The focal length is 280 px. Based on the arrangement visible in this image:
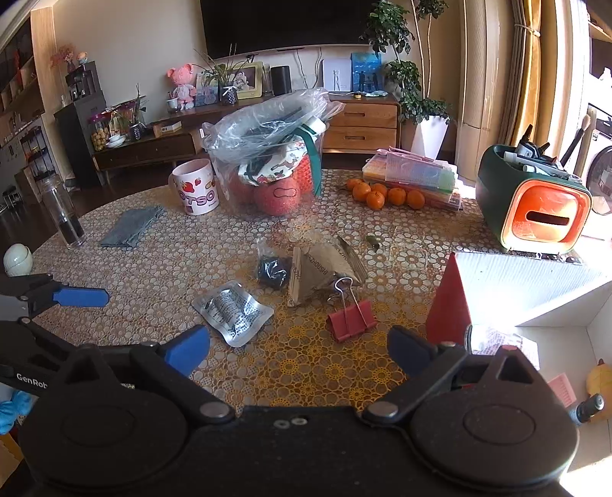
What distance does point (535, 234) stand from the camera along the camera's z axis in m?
0.34

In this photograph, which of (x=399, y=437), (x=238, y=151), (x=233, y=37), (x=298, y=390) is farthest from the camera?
(x=233, y=37)

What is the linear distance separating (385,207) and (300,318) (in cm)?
29.3

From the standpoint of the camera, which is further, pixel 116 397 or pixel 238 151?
pixel 238 151

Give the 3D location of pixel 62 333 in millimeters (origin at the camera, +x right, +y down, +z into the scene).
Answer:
(-390, 119, 337)

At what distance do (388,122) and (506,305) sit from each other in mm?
1496

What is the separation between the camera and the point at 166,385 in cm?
6.2

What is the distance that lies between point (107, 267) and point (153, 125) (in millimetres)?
1794

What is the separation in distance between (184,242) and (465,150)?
1662 millimetres

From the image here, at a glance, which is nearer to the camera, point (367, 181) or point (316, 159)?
point (316, 159)

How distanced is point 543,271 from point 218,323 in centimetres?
38.4

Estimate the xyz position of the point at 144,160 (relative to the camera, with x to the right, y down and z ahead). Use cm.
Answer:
(-124.3, -80.7, 194.4)

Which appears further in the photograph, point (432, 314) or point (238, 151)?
point (238, 151)

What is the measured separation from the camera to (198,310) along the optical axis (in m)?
0.36

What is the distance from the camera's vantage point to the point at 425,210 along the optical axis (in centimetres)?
50.0

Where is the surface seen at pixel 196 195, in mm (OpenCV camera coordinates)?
(-202, -129, 526)

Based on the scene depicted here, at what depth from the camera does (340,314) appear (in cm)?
30.9

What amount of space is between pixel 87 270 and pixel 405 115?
5.357ft

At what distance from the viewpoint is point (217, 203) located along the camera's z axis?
1.878ft

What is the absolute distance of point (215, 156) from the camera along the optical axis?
0.46 metres

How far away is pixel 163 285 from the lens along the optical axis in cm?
40.5

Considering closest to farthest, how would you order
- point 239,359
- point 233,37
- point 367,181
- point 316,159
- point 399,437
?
1. point 399,437
2. point 239,359
3. point 316,159
4. point 367,181
5. point 233,37

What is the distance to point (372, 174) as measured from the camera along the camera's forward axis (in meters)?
0.54
